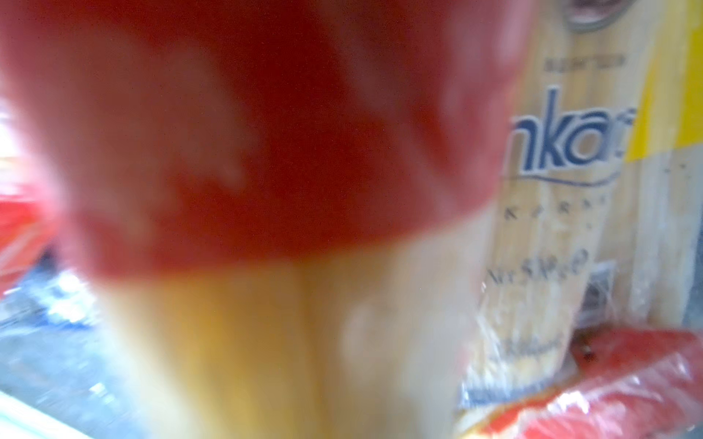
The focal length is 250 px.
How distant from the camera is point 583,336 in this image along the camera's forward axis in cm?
13.3

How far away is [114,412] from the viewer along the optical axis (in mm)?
168

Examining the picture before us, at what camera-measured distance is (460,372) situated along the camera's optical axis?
10.9cm

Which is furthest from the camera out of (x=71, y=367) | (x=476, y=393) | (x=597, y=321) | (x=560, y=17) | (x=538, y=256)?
(x=71, y=367)

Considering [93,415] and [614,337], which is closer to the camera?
[614,337]

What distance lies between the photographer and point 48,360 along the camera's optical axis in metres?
0.153

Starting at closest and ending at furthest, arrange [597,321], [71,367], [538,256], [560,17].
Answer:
[560,17] → [538,256] → [597,321] → [71,367]

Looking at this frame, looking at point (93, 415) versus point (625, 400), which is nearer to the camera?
point (625, 400)

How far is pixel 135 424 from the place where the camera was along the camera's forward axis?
0.566 feet

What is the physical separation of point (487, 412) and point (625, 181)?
0.439 ft

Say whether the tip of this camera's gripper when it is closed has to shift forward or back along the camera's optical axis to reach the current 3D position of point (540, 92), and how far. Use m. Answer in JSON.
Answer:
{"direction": "back", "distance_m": 0.020}

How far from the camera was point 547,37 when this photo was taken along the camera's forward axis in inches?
2.74

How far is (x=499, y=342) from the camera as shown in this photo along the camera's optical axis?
103mm

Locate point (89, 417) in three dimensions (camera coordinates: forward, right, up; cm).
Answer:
(16.8, -17.0, -12.8)

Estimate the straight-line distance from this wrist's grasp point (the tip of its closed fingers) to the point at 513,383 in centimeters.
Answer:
8.5

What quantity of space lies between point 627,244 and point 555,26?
0.116 meters

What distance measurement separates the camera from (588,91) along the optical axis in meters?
0.076

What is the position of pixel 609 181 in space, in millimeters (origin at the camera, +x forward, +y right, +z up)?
(89, 99, 13)

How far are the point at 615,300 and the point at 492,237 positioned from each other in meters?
0.105

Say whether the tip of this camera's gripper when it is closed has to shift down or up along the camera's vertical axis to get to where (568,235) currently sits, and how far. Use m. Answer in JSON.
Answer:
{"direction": "up", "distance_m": 0.045}

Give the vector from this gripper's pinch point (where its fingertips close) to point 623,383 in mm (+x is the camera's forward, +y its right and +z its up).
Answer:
(16, 130, -19)

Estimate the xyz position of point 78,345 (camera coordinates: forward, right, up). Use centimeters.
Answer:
(15.1, -16.0, -7.3)

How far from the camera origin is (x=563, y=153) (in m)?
0.080

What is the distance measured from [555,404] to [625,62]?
5.60 inches

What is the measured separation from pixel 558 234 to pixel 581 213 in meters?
0.011

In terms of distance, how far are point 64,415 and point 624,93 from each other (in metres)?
0.333

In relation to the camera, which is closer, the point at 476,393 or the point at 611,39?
the point at 611,39
